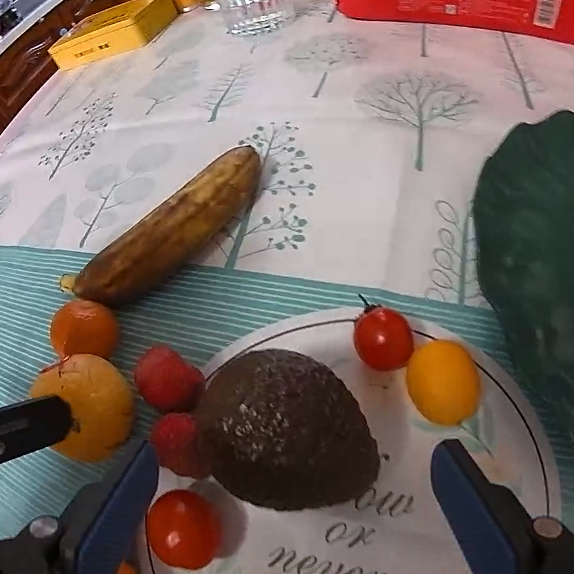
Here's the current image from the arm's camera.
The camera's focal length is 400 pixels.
Q: From the camera's view, does putting your hand on the right side of the red cherry tomato at (180, 521) and pushing move the red cherry tomato at (180, 521) toward the dark avocado?
A: No
Q: As the camera sees it, on which side, right or left, is the red cherry tomato at (180, 521) free to be touched without a sideways swipe also catching the dark avocado?
A: Left
Q: If the items were numbered upward starting from the bottom of the picture, which of the dark avocado or the red cherry tomato at (180, 521) gets the larger number?
A: The dark avocado
Q: Scanning this photo from top to bottom, which of the red cherry tomato at (180, 521) or the dark avocado do you reach last?
A: The red cherry tomato
